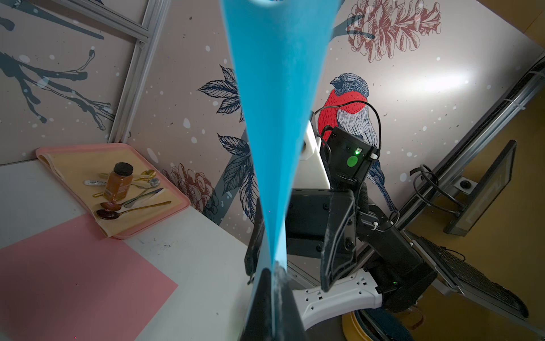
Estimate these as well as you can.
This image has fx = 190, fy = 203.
Q: depth of the pale pink sheet seen at [80, 288]
Report lengths in inches.
A: Approx. 14.8 inches.
Q: What size is the jar seen at [120, 179] along its longest edge in inches?
A: Approx. 4.4 inches.
Q: Between the jar seen at [120, 179] and the pale pink sheet seen at [80, 288], how far is it in inches?
A: Approx. 9.7 inches.
